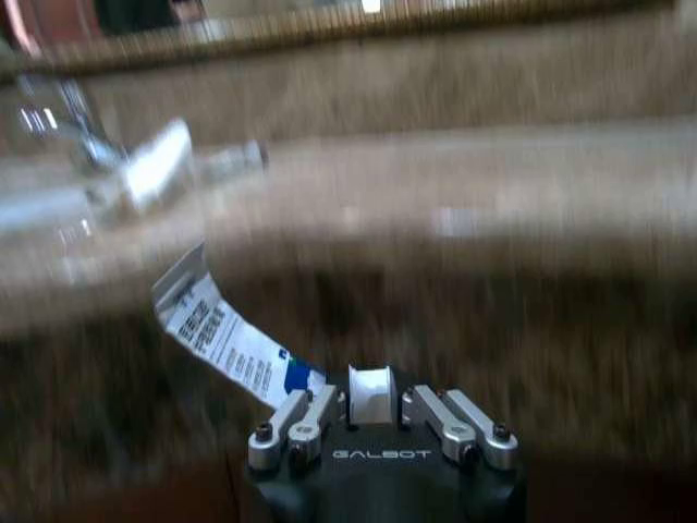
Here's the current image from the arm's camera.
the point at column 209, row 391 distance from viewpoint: 381 millimetres
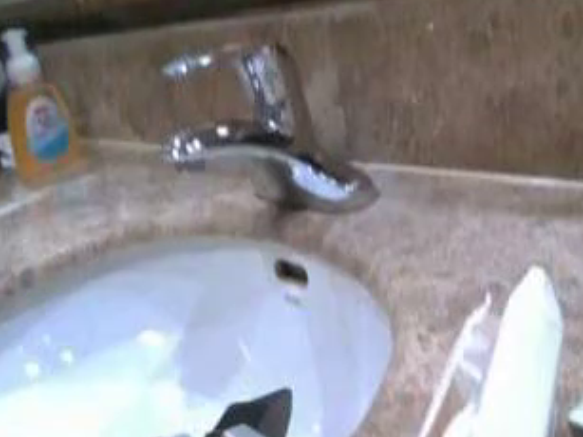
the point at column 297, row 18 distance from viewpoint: 672 millimetres
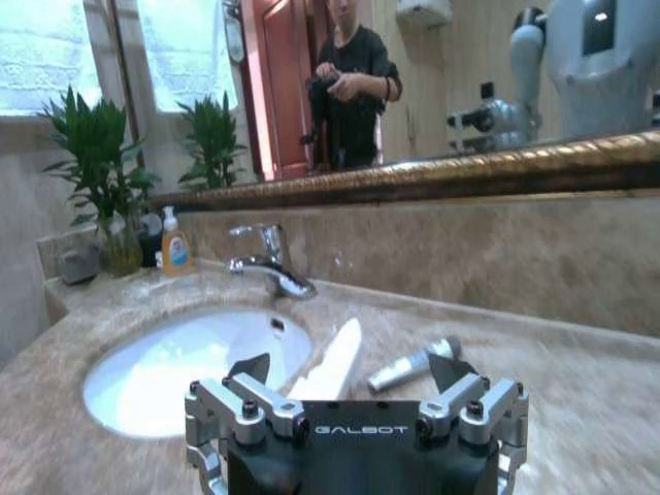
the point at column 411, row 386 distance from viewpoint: 398 millimetres
